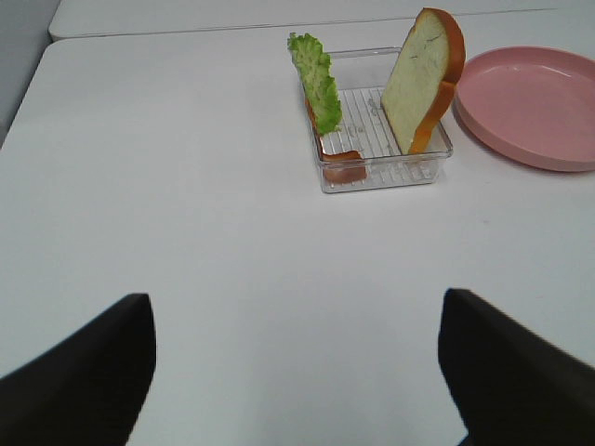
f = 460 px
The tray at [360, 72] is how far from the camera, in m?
In this image, the depth of the tray at [360, 72] is roughly 0.575 m.
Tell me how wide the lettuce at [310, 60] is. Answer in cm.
The physical width of the lettuce at [310, 60] comes out to 3.2 cm.
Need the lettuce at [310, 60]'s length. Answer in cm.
Along its longest axis, the lettuce at [310, 60] measures 11.0 cm.
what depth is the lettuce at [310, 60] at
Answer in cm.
The z-distance from the camera to the lettuce at [310, 60] is 51.0 cm.
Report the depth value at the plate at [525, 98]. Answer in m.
The distance between the lens and the plate at [525, 98] is 0.568 m.
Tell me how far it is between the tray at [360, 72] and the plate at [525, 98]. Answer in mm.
The straight-line distance between the tray at [360, 72] and the plate at [525, 98] is 205 mm.
